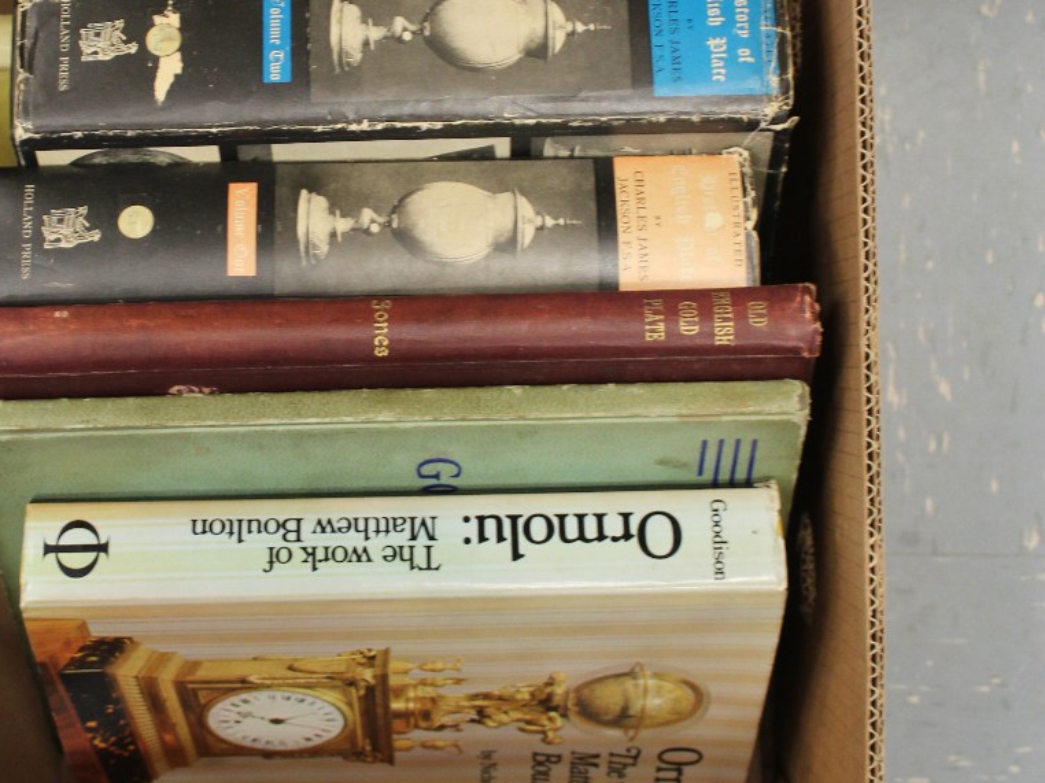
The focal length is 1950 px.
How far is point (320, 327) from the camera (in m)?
0.637
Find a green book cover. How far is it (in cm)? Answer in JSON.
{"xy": [375, 446], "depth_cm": 64.7}
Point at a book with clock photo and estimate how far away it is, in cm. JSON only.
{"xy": [410, 664], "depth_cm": 67.4}
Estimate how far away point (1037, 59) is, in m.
0.831
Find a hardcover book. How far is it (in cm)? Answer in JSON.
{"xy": [379, 342], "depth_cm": 63.7}
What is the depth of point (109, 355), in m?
0.643
